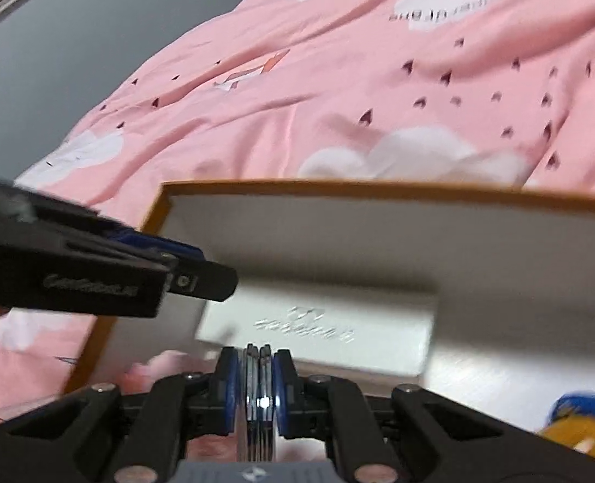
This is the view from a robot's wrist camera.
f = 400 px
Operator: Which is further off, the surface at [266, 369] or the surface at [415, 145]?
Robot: The surface at [415, 145]
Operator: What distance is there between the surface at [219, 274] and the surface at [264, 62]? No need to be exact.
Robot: ~43 cm
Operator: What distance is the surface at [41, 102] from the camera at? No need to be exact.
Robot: ~117 cm
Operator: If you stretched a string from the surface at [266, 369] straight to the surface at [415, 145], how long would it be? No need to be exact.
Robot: ~24 cm
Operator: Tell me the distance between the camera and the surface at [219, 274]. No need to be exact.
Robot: ~20 cm
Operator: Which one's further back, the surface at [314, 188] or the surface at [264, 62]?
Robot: The surface at [264, 62]
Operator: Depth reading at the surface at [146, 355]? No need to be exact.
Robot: ~24 cm
